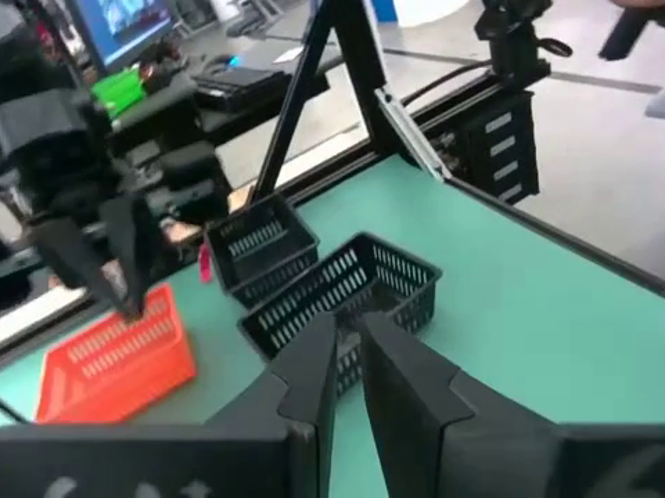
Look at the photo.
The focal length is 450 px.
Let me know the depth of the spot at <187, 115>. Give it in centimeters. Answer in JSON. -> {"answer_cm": 84.8}
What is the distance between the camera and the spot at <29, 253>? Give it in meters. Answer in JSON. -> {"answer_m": 0.266}
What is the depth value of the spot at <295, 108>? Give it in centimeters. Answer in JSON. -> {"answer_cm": 56.5}
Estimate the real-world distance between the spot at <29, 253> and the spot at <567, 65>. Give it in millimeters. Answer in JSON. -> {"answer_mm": 2782}
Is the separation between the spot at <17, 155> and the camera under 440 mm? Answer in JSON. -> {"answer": true}
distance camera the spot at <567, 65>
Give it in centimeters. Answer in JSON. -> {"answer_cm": 244.3}
